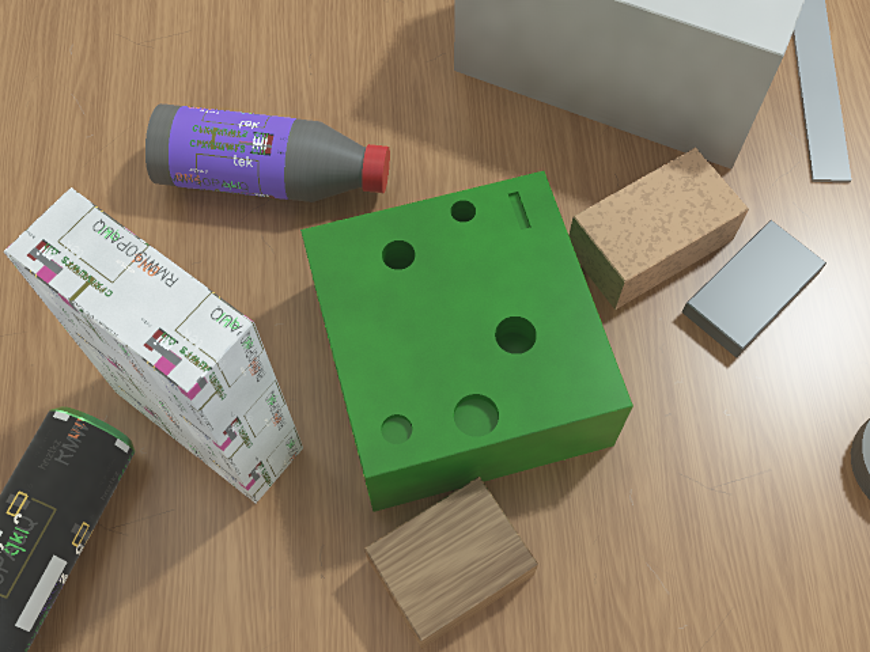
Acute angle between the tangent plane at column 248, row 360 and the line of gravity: 0 degrees
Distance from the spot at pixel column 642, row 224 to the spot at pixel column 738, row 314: 8cm
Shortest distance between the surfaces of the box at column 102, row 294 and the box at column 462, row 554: 7cm
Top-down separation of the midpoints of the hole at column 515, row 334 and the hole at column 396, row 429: 8cm
